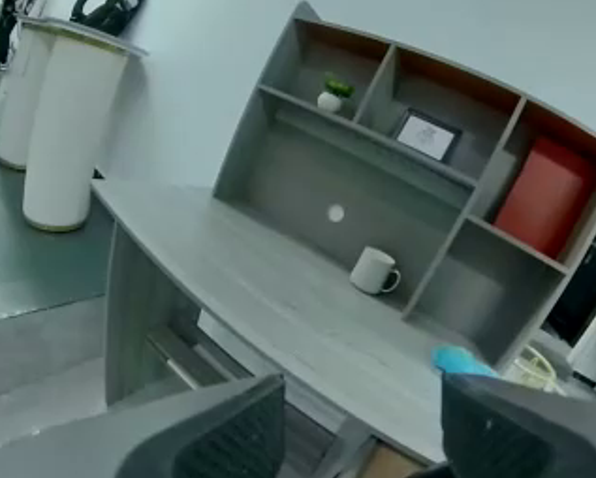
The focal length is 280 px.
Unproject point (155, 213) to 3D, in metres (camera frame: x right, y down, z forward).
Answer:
(-0.302, -0.052, 0.594)

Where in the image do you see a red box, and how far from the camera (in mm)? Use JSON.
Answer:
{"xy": [538, 191], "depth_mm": 486}

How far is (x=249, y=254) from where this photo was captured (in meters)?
0.610

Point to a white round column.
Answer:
[70,123]

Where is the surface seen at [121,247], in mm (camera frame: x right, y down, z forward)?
(-418, 20, 650)

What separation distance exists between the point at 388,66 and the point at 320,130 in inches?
10.56

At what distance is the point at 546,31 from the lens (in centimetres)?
44.7

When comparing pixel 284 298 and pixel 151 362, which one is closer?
pixel 284 298

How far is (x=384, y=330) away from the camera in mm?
526

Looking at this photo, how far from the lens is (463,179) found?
19.77 inches

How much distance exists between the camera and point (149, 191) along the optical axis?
0.690 meters

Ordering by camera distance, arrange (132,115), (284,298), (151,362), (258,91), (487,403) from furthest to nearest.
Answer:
(132,115)
(151,362)
(258,91)
(284,298)
(487,403)

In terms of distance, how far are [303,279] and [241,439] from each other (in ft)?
1.751

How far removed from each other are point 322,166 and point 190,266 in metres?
0.476

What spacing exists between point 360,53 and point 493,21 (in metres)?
0.379

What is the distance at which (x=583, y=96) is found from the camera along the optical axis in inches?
16.76

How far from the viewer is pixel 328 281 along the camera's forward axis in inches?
25.34

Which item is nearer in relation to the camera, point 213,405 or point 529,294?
point 213,405

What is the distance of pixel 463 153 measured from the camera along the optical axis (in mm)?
603
